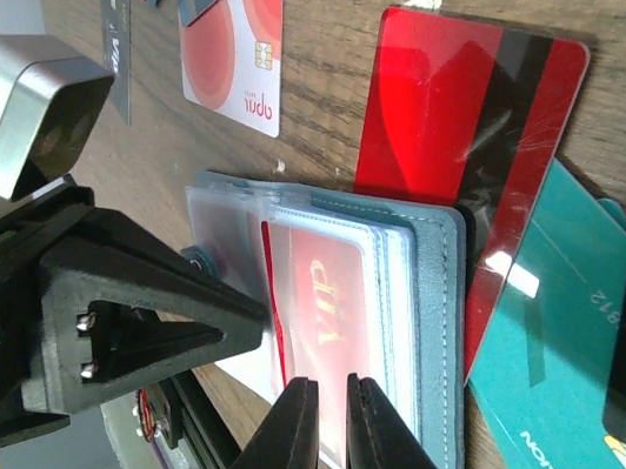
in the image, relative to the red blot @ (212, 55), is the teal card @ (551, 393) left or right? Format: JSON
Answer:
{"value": "right"}
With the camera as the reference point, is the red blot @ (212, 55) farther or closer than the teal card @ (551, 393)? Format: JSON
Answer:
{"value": "farther"}
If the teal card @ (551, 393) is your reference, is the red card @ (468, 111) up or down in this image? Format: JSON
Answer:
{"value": "up"}
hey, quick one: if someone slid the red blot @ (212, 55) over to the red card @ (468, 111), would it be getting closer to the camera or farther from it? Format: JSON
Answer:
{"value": "closer"}
